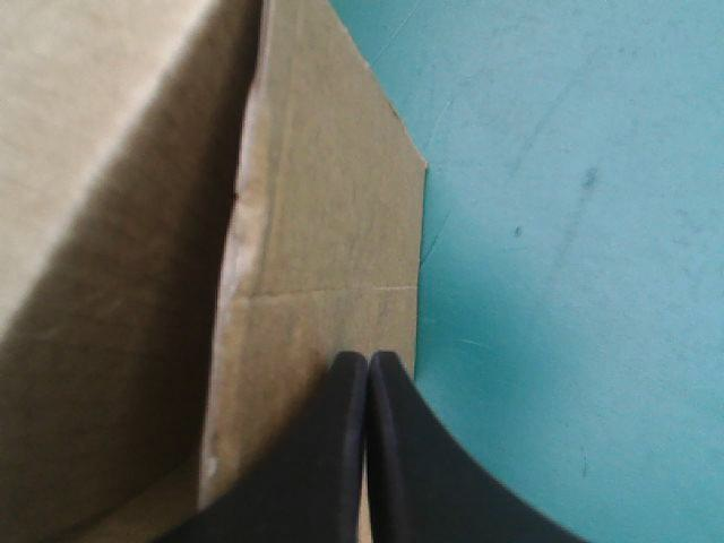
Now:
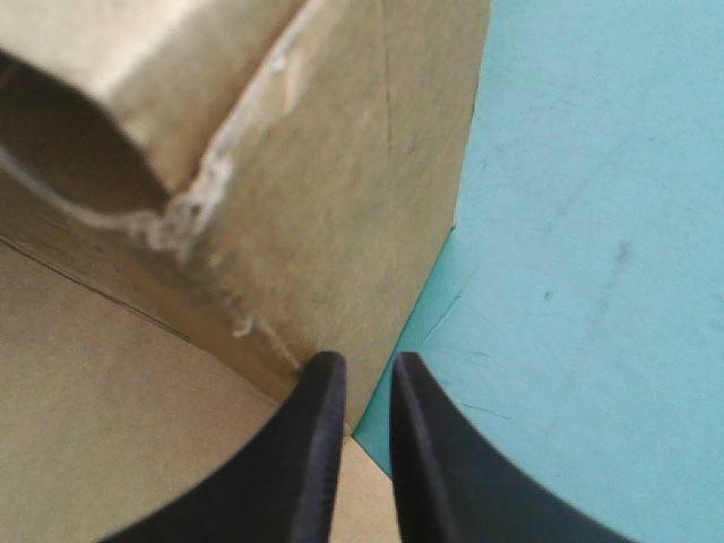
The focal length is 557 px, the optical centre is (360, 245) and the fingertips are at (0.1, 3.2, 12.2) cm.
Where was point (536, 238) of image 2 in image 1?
[505, 174]
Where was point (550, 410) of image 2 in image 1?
[523, 336]
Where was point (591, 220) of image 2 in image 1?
[558, 148]
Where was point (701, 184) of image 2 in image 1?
[672, 95]
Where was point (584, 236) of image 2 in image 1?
[552, 167]
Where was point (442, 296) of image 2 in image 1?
[421, 244]
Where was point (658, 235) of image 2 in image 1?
[626, 157]
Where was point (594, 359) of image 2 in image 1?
[563, 285]
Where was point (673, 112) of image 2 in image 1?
[646, 14]
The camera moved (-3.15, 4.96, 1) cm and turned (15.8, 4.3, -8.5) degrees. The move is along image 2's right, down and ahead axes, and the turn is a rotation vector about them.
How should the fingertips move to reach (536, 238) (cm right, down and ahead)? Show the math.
In image 1: (505, 174)
Lens distortion: small
Without the rotation = (505, 174) rotated by (-15.8, -4.3, 8.5) degrees = (459, 347)
Shift in y = 347 - 238 = 109 px
Pixels from centre = 347 - 245 = 102 px
Depth = (focal length * move down - pixels from centre * move ahead) / shift = (557 * 4.96 - 102 * 1) / 109 = (2762.72 - 102) / 109 = 2660.72 / 109 = 24.4 cm
Right of the camera = (x - centre x) * depth / focal length = (536 - 360) * 24.4 / 557 = 7.7 cm
Down from the camera = (y - centre y) * depth / focal length = (238 - 245) * 24.4 / 557 = -0.3 cm
From the fingertips = (right, down, depth) - fingertips = (7.7, -0.3, 24.4) - (0.1, 3.2, 12.2) = (7.6, -3.5, 12.2) cm
Is that point where the fingertips would close? no
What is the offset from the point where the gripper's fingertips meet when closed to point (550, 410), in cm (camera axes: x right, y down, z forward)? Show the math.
In image 1: (523, 336)
Lens distortion: small
Without the rotation = (523, 336) rotated by (-15.8, -4.3, 8.5) degrees = (463, 524)
Shift in y = 524 - 410 = 114 px
Pixels from centre = 524 - 245 = 279 px
Depth = (focal length * move down - pixels from centre * move ahead) / shift = (557 * 4.96 - 279 * 1) / 114 = (2762.72 - 279) / 114 = 2483.72 / 114 = 21.8 cm
Right of the camera = (x - centre x) * depth / focal length = (550 - 360) * 21.8 / 557 = 7.4 cm
Down from the camera = (y - centre y) * depth / focal length = (410 - 245) * 21.8 / 557 = 6.5 cm
From the fingertips = (right, down, depth) - fingertips = (7.4, 6.5, 21.8) - (0.1, 3.2, 12.2) = (7.3, 3.3, 9.6) cm
Is that point where the fingertips would close? no
